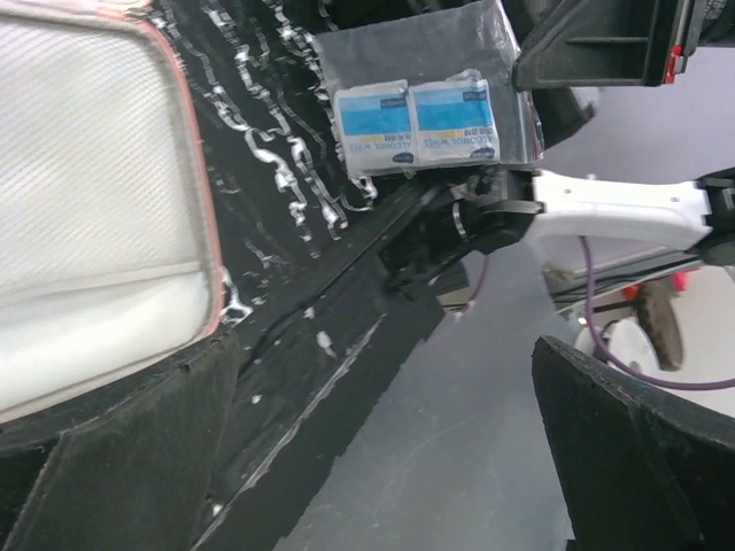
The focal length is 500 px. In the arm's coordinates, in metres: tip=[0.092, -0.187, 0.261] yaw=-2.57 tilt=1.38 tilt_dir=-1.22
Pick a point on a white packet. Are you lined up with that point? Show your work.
White packet: at (455, 132)
Spot straight below the gripper: (81, 416)
Error right in the picture ≈ 0.100 m
Error up in the picture ≈ 0.158 m
Picture right, in the arm's axes = (cos(yaw), sin(yaw)) = (cos(-2.57), sin(-2.57)) = (-0.841, -0.541)
Picture up, in the arm's axes = (-sin(yaw), cos(yaw)) = (0.541, -0.841)
Move = error right × picture right + error up × picture up = 0.100 × (-0.841, -0.541) + 0.158 × (0.541, -0.841) = (0.001, -0.187) m
Target = tip + move = (0.092, -0.187) + (0.001, -0.187) = (0.093, -0.374) m
Distance to move = √(0.001² + (-0.187)²) = 0.187 m
Lined up (within 0.02 m)? 0.187 ≥ 0.02, so no
